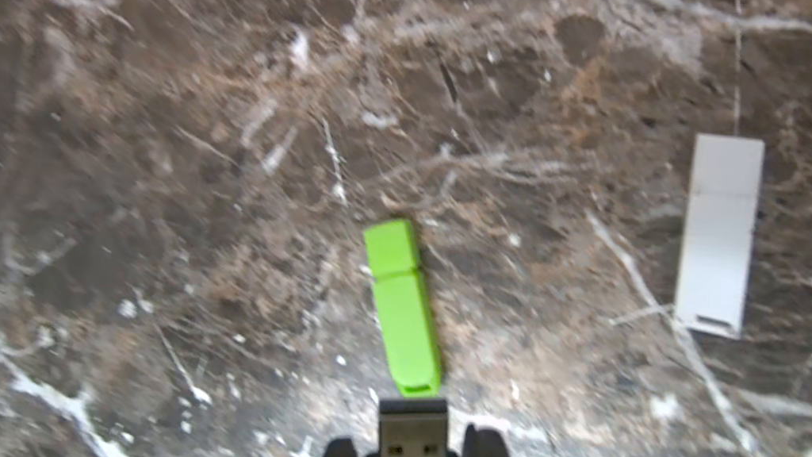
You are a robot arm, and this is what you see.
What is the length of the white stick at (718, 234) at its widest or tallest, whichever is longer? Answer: around 2.2 inches
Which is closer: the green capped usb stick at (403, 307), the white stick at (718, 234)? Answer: the white stick
